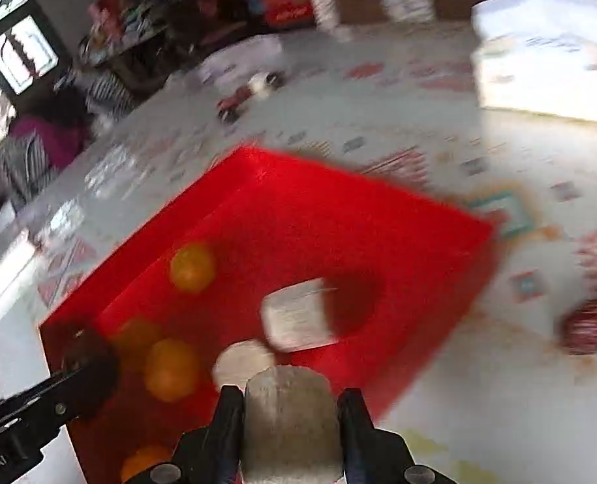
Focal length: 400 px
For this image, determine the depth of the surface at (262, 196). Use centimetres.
32.6
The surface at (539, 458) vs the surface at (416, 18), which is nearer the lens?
surface at (539, 458)
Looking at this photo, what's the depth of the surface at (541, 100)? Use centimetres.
27.4
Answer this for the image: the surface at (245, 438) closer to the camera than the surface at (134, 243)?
yes
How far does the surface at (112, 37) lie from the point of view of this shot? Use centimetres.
349.7
